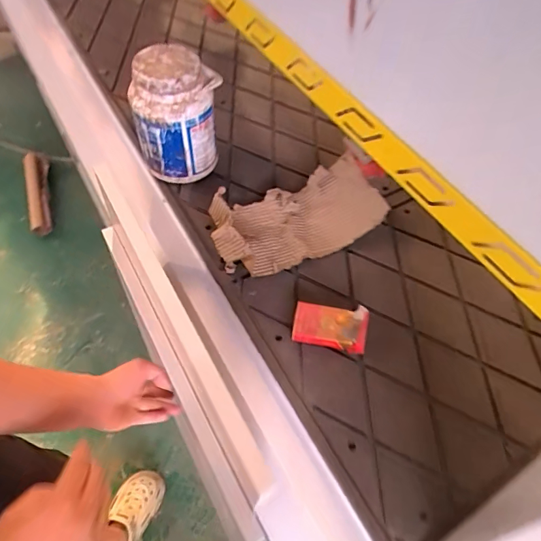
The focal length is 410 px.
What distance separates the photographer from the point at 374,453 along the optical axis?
524 millimetres

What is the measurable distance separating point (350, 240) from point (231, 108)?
40.2 centimetres

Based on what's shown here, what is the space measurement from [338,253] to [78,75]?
2.582ft

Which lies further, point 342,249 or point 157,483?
point 157,483

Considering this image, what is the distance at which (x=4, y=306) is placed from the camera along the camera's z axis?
152.8 cm

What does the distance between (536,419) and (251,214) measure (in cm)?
52.7

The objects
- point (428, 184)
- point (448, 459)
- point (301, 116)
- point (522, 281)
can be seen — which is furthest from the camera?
point (301, 116)

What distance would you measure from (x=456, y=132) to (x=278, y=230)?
0.315 m

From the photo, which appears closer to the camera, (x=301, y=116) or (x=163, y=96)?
(x=163, y=96)

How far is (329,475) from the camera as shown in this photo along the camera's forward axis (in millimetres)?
531

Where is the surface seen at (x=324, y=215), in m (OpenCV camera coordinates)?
(0.094, -0.095, 0.708)

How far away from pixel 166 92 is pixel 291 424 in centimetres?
52.0

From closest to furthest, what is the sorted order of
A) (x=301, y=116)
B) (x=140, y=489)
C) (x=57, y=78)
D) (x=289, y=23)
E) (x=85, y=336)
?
(x=289, y=23) < (x=301, y=116) < (x=57, y=78) < (x=140, y=489) < (x=85, y=336)

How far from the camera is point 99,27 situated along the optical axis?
3.393ft

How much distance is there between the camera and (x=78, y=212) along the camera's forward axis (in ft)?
5.561

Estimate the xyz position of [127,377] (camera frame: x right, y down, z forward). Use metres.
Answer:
(-0.183, 0.138, 0.521)

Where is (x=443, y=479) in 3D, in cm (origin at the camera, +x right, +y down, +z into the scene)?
(21.6, 26.1, 50.7)

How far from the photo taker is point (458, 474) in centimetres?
50.8

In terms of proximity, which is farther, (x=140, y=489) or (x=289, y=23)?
(x=140, y=489)

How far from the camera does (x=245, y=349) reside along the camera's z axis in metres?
0.627

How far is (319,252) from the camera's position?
2.272 feet

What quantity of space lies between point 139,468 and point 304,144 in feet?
3.474

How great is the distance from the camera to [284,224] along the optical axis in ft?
2.331
